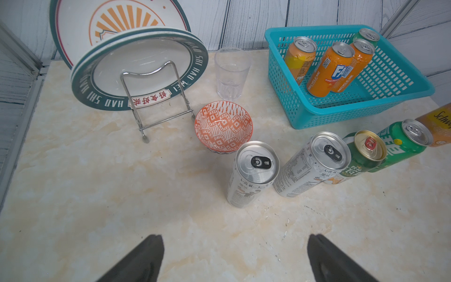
Distance of the bowl located at 223,123 relative to the orange can located at 339,54? A rough figure will do.
29 cm
Find the true width of the orange can located at 339,54. A rough figure will do.
6 cm
How far from the camera would you say the bowl located at 223,123 is? A rough figure will do.
36 cm
